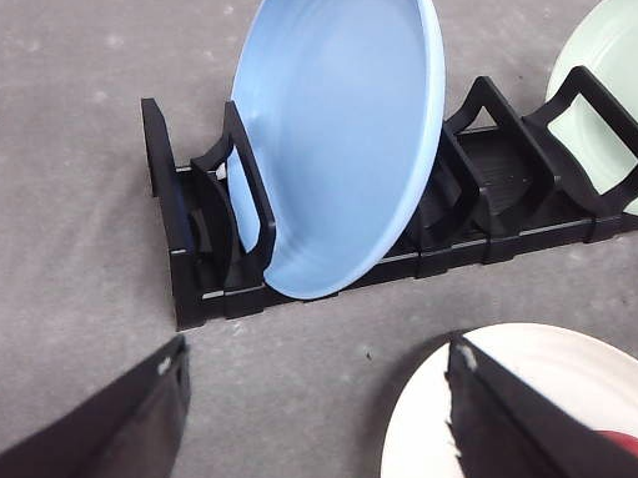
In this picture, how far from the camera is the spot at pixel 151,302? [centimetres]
That's 35.2 cm.

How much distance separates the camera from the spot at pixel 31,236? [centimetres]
It's roughly 36.8 cm from the lens.

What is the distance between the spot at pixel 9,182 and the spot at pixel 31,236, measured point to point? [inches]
I'd say 2.0 in.

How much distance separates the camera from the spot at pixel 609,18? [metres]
0.452 m from the camera.

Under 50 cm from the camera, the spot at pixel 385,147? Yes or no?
yes

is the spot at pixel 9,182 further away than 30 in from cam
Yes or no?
no

